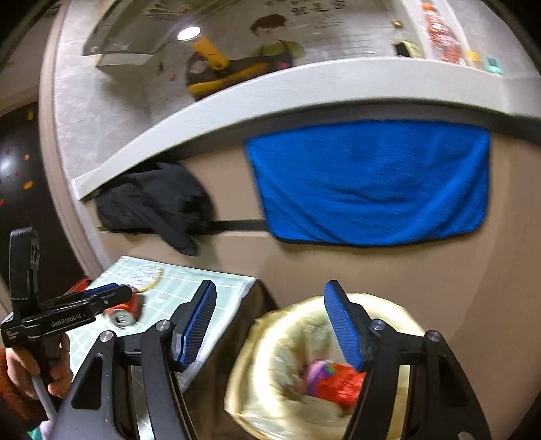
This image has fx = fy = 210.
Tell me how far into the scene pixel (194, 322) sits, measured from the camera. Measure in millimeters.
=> ~80 mm.
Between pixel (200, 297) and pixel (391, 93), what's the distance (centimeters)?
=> ~26.2 cm.
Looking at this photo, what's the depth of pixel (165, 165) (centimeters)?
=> ~35.6 cm.
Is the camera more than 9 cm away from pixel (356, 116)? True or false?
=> True.
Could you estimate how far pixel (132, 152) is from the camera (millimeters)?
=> ~364 mm.
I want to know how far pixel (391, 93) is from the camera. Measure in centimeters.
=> ~16.7 cm.
